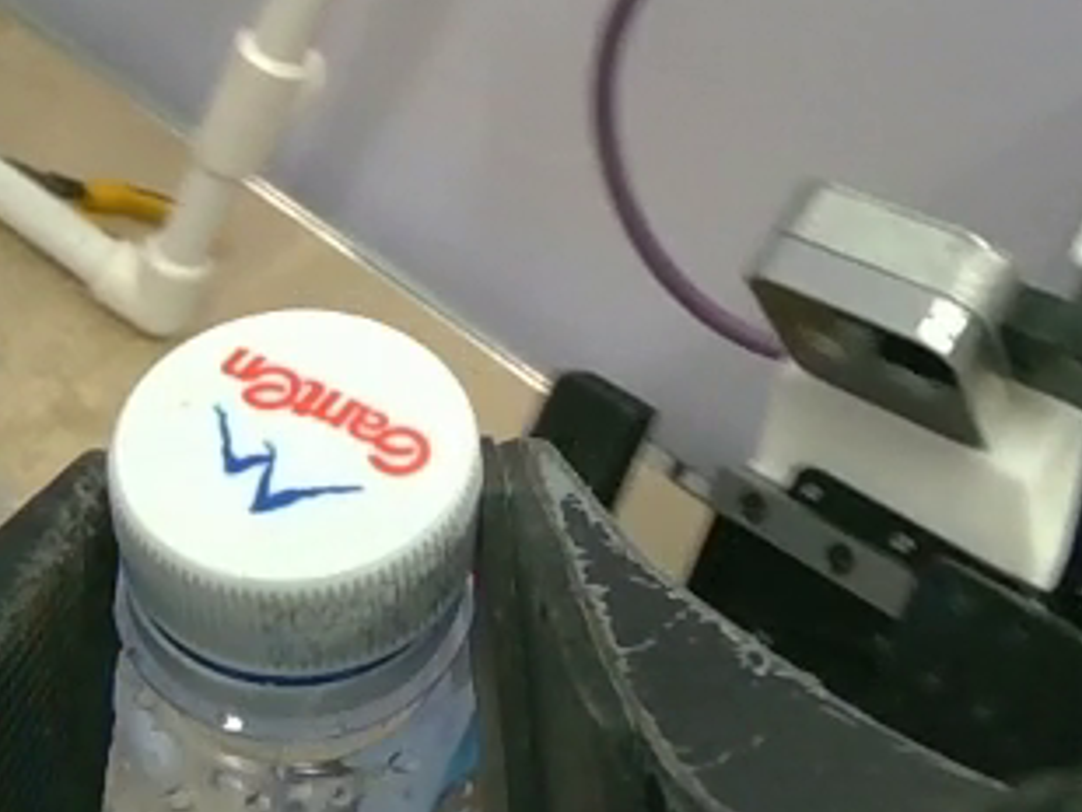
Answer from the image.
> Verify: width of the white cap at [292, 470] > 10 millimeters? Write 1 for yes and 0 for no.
1
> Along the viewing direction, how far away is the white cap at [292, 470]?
About 4.8 inches.
